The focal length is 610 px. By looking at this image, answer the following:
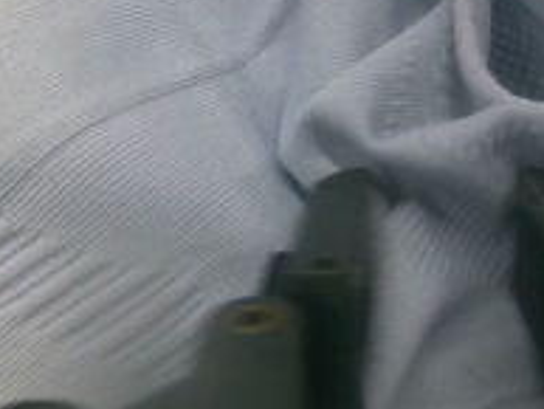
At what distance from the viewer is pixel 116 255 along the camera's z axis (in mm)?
125

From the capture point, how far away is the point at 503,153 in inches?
4.03

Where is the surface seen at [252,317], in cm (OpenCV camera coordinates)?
(-0.2, 1.3, 7.4)

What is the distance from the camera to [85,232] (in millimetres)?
126

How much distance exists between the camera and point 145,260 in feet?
0.411

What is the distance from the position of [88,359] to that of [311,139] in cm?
5.9

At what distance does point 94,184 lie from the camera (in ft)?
0.419

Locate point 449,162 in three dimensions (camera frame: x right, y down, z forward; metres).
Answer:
(0.032, -0.008, 0.107)

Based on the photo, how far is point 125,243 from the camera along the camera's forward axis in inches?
4.97

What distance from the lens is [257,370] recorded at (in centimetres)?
6.4

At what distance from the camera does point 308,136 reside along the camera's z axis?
5.11 inches

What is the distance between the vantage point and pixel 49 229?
0.125 meters

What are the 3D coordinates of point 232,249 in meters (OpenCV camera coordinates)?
(-0.007, 0.009, 0.124)

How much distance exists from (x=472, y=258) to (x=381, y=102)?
0.123 ft
